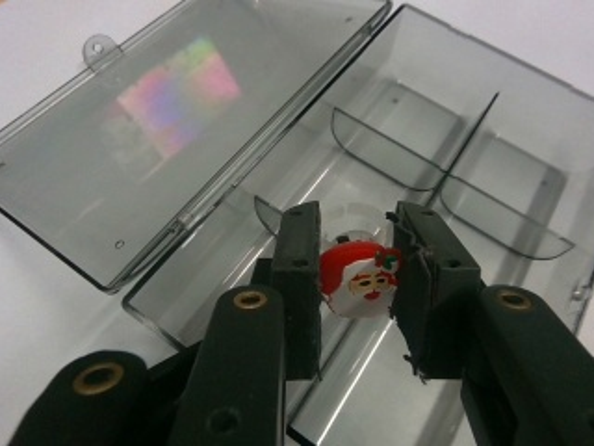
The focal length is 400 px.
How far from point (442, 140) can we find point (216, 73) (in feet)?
0.424

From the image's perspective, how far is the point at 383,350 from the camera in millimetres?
162

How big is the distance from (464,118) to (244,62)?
128mm

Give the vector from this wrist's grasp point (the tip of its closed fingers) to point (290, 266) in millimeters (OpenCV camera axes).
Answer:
(-17, 1, -35)

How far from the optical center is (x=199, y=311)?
0.166m

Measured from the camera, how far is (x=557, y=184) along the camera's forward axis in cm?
20.2

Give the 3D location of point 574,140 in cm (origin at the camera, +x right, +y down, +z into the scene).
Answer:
(13.6, -4.0, 18.8)

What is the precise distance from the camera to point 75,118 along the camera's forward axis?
20.8 cm

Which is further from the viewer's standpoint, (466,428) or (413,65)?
(413,65)

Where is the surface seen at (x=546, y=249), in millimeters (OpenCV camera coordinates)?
(108, 12, 168)

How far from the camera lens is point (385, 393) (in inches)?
6.09

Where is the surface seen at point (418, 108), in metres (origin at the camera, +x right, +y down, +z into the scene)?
(0.067, -0.063, 0.219)

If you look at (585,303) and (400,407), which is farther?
(400,407)

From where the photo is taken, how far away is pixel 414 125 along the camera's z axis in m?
0.214

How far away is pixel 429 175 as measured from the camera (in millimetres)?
180

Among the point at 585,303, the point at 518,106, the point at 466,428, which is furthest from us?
the point at 518,106

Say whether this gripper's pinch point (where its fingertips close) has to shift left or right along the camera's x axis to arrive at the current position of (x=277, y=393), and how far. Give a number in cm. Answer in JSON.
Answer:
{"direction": "left", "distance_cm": 1.8}

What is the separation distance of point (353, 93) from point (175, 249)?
0.122 meters

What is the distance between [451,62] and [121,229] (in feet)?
0.577

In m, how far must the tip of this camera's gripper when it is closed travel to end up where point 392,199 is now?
0.084

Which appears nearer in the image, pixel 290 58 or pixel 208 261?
pixel 208 261

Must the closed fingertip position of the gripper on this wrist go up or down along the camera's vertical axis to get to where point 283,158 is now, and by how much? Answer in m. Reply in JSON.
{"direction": "up", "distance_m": 0.034}

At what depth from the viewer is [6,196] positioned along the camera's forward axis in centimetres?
18.8

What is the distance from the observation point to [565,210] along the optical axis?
0.196m

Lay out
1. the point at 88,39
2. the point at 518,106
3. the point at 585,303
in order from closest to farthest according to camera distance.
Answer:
the point at 585,303 → the point at 518,106 → the point at 88,39

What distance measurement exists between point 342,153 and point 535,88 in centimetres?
9.5

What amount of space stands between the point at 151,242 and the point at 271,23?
157 mm
